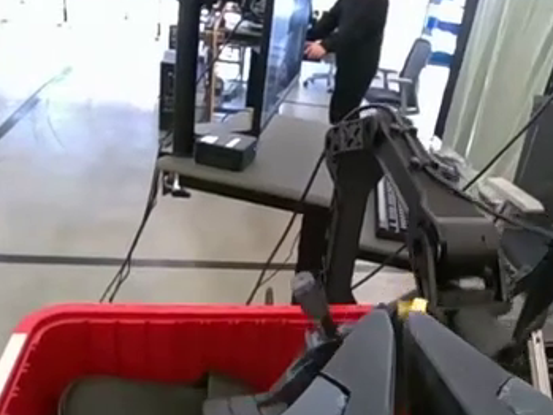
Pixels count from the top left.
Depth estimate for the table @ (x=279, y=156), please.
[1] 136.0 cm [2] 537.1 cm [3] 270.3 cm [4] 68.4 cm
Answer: [1]
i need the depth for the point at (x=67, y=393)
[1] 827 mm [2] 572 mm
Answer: [2]
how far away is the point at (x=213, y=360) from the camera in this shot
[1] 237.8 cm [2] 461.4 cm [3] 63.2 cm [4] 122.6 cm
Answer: [3]
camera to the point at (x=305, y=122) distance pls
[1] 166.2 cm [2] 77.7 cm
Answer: [1]
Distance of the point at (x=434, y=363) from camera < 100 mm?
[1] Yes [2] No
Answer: [1]
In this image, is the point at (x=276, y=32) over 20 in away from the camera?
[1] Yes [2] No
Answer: [1]
